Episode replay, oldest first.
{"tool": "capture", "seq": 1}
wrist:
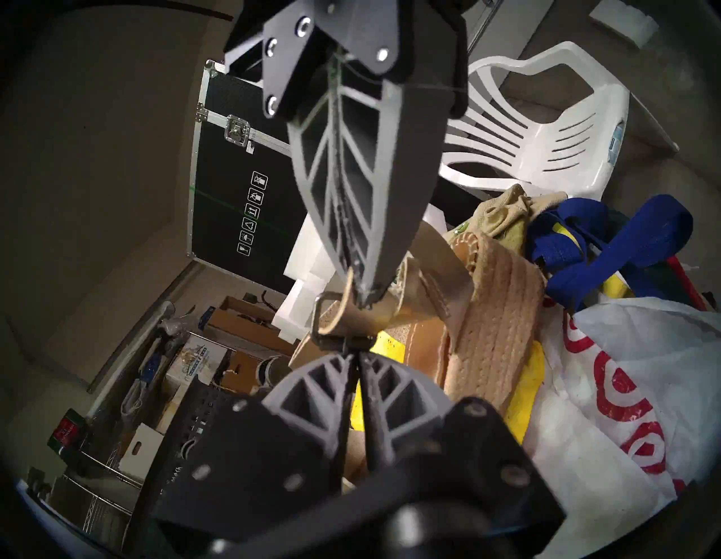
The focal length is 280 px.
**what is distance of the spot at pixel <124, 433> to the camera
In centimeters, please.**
147.6

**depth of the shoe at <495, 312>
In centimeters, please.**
14.8

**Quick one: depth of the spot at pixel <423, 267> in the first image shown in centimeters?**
12.1

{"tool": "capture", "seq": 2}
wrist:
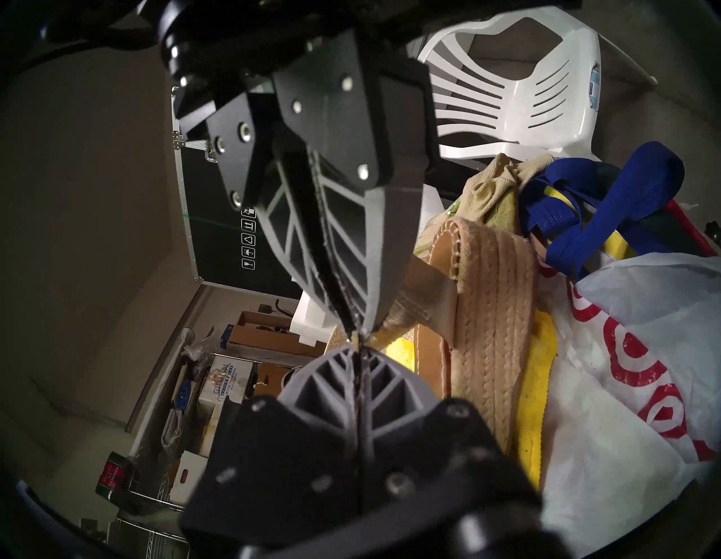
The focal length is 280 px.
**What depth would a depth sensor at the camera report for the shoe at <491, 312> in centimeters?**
14.1

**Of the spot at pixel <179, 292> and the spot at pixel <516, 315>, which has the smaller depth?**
spot at pixel <516, 315>

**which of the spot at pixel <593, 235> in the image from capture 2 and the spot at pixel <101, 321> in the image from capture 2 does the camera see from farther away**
spot at pixel <101, 321> in the image from capture 2

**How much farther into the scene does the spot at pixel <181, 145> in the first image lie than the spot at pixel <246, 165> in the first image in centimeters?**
169.1

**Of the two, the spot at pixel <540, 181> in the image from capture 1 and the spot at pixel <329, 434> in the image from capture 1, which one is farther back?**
spot at pixel <540, 181> in the image from capture 1

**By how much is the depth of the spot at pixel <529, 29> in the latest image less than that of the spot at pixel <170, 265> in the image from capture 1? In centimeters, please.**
148.1

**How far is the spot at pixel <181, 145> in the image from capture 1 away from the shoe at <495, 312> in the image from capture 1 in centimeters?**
367.8

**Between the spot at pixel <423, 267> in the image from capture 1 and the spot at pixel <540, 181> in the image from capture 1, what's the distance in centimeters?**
100.4

